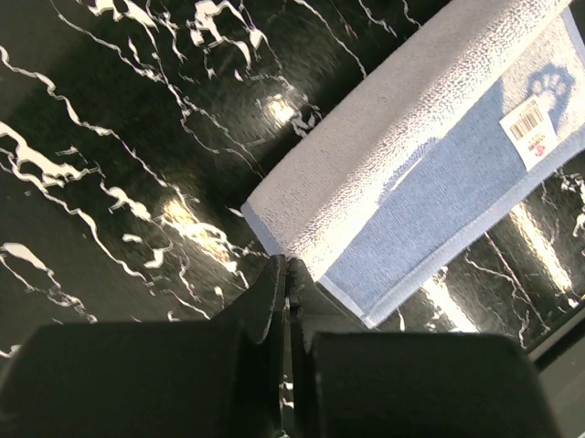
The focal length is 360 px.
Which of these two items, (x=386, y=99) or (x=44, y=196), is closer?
(x=386, y=99)

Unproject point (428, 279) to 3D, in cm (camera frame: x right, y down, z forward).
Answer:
(10.9, 4.7, 28.9)

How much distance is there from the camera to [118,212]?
22.3 centimetres

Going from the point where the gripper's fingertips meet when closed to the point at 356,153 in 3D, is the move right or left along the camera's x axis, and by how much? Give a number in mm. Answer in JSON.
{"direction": "right", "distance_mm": 30}

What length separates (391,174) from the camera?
0.488ft

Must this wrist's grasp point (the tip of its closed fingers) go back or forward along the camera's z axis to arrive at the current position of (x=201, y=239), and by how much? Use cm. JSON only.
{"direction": "forward", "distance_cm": 9.0}

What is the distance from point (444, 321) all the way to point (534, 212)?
0.118m

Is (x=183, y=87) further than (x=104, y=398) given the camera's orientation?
Yes

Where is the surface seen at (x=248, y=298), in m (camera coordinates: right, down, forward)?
(-0.013, 0.021, 0.098)

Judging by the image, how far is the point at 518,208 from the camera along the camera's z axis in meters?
0.287

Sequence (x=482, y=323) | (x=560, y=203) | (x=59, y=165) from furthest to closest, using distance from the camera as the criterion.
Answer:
(x=482, y=323)
(x=560, y=203)
(x=59, y=165)

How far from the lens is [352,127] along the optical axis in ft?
0.551

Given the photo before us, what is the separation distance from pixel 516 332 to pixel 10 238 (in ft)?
1.341

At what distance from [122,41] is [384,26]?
15.6 cm

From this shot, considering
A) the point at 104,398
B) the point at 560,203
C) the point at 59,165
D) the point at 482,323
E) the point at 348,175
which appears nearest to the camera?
the point at 104,398

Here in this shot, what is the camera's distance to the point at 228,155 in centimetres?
22.7

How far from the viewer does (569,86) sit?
10.18 inches

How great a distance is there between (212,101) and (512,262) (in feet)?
0.899

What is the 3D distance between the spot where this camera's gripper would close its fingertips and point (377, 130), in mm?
71

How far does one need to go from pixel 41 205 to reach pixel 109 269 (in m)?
0.055

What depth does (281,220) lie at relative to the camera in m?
0.168

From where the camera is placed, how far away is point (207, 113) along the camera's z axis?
217 mm

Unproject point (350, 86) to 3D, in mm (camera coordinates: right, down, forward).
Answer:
(37, -88, 229)

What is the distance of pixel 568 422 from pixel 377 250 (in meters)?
0.324

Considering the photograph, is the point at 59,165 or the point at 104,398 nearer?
the point at 104,398

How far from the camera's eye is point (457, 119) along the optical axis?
5.90 inches

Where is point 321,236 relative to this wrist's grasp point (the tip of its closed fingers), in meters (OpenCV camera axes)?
(0.013, -0.013, 0.001)
